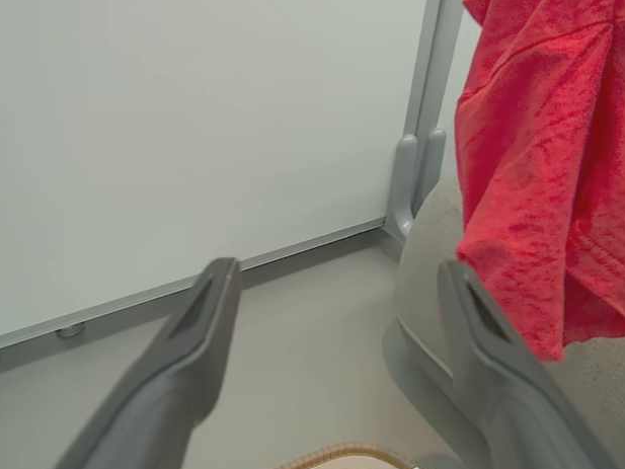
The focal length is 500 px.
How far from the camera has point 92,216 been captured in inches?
24.25

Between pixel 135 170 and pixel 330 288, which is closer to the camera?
pixel 135 170

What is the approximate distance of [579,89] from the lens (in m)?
0.191

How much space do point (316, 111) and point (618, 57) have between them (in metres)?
0.557

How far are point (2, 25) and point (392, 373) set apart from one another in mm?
626

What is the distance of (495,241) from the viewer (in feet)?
0.694

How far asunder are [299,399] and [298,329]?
0.131m

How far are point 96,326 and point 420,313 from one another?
49.2cm

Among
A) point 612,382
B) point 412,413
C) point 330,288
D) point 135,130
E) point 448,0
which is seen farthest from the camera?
point 330,288

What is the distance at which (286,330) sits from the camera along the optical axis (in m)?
0.777

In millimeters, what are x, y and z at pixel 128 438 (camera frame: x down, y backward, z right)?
(28, -66, -25)

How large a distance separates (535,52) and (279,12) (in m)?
0.483

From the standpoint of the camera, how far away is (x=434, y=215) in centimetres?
57.0

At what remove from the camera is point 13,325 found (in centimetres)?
63.1

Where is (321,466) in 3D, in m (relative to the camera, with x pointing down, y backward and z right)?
(0.212, -0.443, 0.009)

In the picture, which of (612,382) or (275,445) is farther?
(275,445)

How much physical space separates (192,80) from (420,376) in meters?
0.510

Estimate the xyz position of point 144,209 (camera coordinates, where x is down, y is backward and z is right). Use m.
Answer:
(-0.034, -0.649, -0.218)

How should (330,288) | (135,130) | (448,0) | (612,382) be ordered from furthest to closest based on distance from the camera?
(330,288)
(448,0)
(135,130)
(612,382)

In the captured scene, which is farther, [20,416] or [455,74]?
[455,74]

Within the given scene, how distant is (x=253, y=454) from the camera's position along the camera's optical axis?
1.971 ft

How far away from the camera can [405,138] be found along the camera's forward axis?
84.0 cm

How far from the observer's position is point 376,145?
0.825 metres
